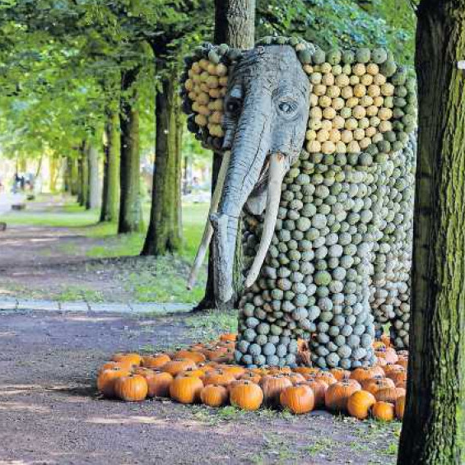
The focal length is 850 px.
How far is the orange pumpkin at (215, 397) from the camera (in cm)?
706.1
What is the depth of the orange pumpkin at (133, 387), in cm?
719.1
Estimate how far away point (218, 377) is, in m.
7.316
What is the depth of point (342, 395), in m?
6.859
